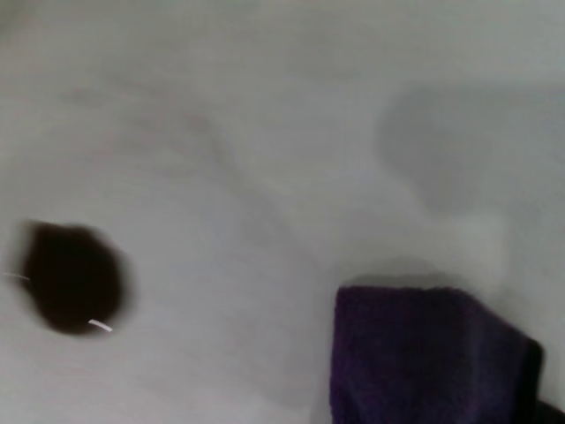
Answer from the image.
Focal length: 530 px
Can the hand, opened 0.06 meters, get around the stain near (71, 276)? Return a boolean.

true

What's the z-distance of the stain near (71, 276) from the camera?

23.7 centimeters

